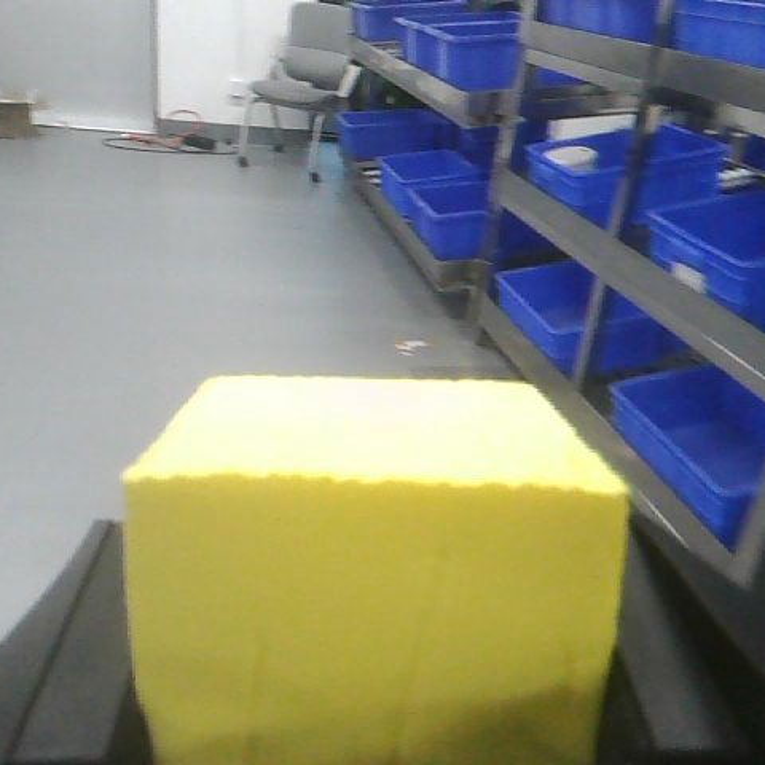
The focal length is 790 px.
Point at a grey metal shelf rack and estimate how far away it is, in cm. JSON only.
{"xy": [622, 206], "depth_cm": 169.8}
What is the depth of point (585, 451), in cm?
8.9
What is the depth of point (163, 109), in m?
4.102
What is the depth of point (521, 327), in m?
2.135
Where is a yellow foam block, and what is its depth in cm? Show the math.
Position in the image: (380, 574)
Opposite edges: (125, 569), (622, 569)
Size in pixels = 622 - 125 = 497 px
Real size ≈ 5.0 cm
Depth = focal length × real size / size in pixels = 790 × 5.0 / 497 = 7.9 cm
